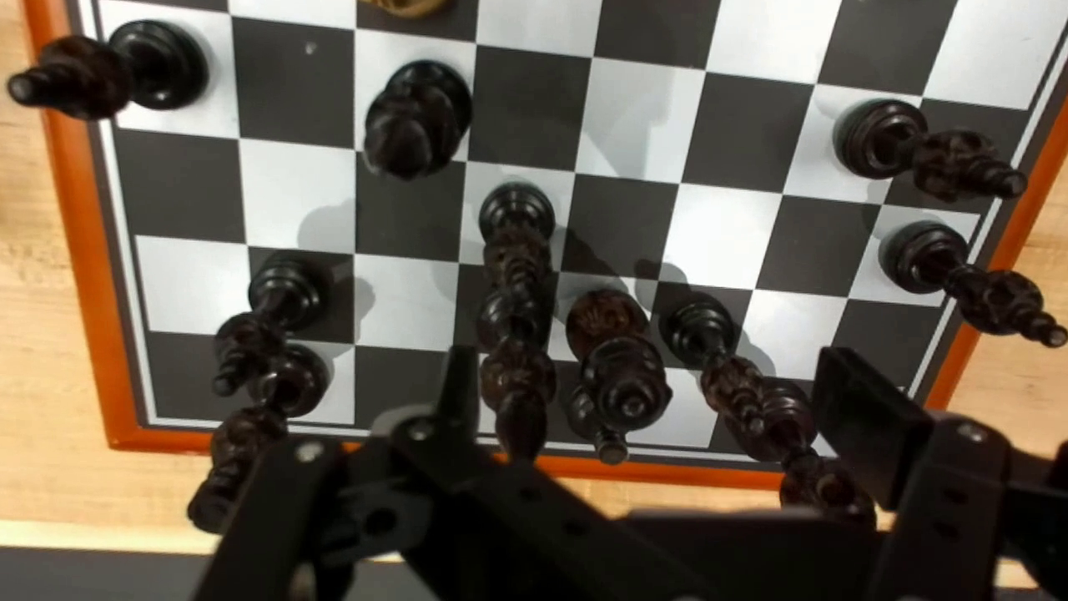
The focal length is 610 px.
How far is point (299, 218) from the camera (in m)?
0.23
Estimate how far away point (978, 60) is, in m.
0.21
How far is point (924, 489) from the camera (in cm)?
9.1
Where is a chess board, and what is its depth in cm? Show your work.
Pixel: (662, 105)
Edges: (67, 225), (1030, 225)
Apparent span = 1030 - 67 = 963 px
Physical span ≈ 36.9 cm
Distance from the camera = focal length * physical span / apparent span = 610 * 36.9 / 963 = 23.4 cm
